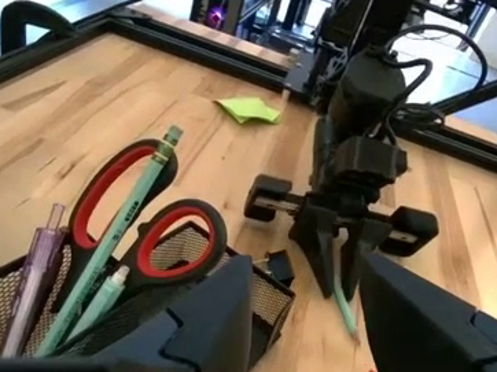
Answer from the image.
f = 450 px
Give the sideways, vertical and forward/back distances from the fingertips to the purple pen at pixel <36, 276>. [cm] Positive means left and down and forward.
[+12.1, +5.1, +8.8]
Where's the scissors at pixel <136, 276> relative to the claw, left or right?
left
What advance is still needed to bring the fingertips level with the scissors at pixel <136, 276>? [cm]
9.4
In this camera frame, is the scissors at pixel <136, 276> above or below where the gripper is pointing, i.e. should it move up or down?
down
